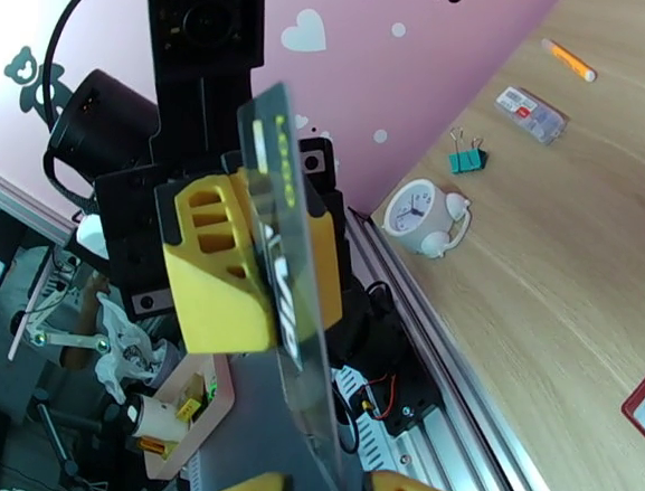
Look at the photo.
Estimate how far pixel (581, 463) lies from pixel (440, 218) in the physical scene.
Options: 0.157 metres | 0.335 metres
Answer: 0.335 metres
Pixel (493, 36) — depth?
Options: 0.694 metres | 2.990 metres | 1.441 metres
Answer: 0.694 metres
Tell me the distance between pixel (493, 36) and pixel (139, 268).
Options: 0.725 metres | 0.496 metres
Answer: 0.725 metres
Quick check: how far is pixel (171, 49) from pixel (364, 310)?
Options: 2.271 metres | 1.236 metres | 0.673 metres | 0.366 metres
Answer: 0.366 metres
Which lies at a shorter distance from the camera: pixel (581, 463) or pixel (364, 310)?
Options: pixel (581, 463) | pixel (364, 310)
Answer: pixel (581, 463)
